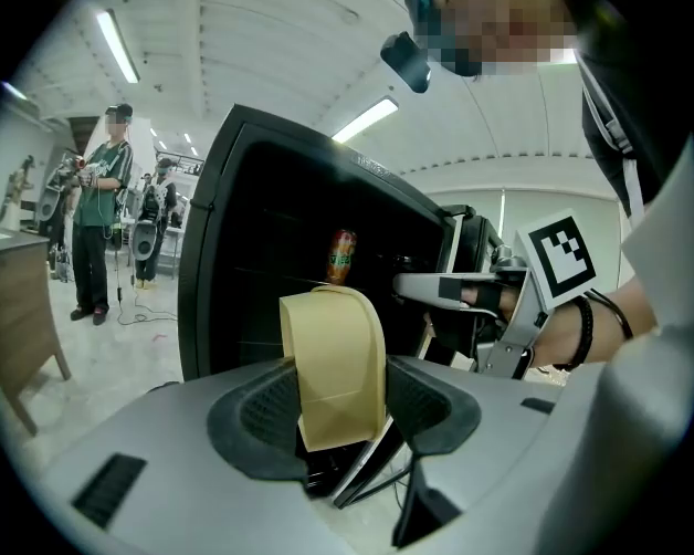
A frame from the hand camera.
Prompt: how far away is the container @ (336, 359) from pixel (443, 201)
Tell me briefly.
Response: They're about 3.5 m apart.

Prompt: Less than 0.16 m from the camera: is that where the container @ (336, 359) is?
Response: yes

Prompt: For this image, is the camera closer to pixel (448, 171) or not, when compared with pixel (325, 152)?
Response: no

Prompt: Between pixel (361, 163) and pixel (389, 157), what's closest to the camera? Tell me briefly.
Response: Pretty sure it's pixel (361, 163).

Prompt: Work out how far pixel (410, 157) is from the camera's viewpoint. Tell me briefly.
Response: Pixel (410, 157) sits about 2.5 m away.

